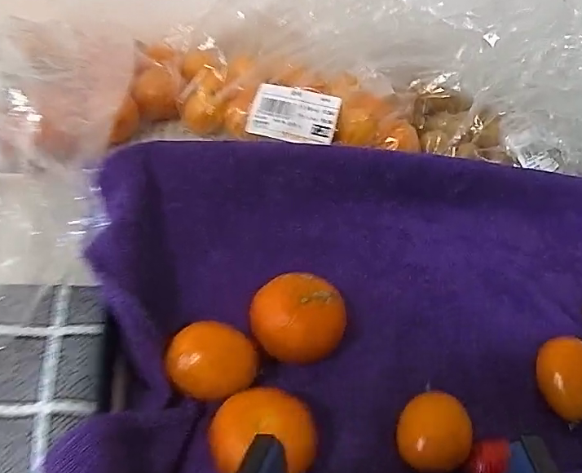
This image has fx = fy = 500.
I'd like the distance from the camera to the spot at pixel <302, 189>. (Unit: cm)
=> 28.5cm from the camera.
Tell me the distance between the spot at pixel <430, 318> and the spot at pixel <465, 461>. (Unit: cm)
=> Looks like 8.3cm.
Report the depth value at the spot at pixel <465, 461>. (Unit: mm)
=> I'd estimate 178mm.
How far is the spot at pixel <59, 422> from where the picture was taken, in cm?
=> 18.7cm, roughly.
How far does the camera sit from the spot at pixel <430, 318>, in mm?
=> Estimated at 246mm.
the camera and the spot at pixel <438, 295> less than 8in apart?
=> No
